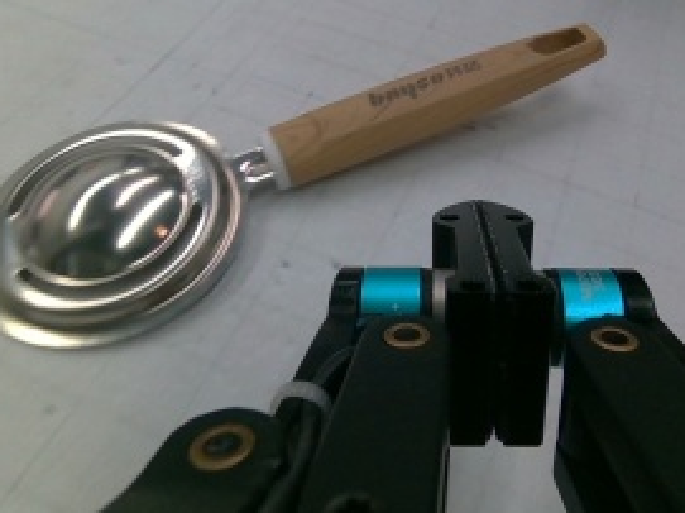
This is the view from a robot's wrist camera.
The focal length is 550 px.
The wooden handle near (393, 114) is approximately 2.0cm in width.
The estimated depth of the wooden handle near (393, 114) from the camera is 17.0cm.
